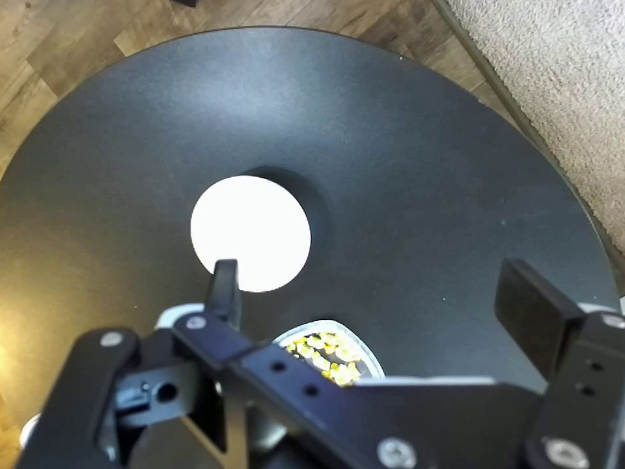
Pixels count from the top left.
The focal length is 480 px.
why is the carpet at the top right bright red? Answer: It isn't red, it's light beige-grey.
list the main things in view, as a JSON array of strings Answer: ["dark round table", "white round object", "container with yellow and white pieces", "black gripper", "wood-look floor", "light carpet"]
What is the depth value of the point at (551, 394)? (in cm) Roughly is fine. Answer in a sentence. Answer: The point at (551, 394) has a depth from the camera of 8 cm.
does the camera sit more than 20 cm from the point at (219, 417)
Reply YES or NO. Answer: NO
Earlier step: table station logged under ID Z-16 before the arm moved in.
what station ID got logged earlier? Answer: The station ID logged was Z-16.
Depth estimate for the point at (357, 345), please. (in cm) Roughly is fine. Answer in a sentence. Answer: The z-distance from the camera to the point at (357, 345) is 68 cm.
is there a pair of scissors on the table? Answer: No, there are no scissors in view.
